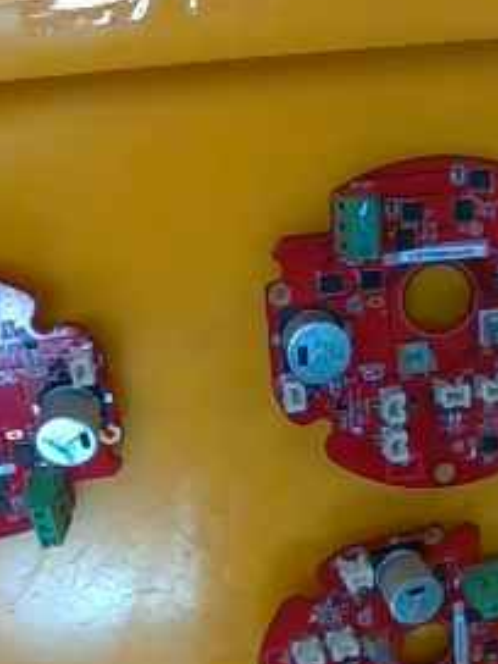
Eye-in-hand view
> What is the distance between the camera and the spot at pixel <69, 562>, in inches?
It's 11.5 inches away.
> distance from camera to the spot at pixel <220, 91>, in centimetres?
Roughly 23.8 centimetres.
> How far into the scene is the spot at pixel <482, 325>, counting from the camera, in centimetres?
Estimated at 25.9 centimetres.
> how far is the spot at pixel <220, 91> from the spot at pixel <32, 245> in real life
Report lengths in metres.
0.063 metres or so.
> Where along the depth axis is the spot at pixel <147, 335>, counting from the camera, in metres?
It's roughly 0.262 metres from the lens.
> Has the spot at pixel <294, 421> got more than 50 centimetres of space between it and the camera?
nope
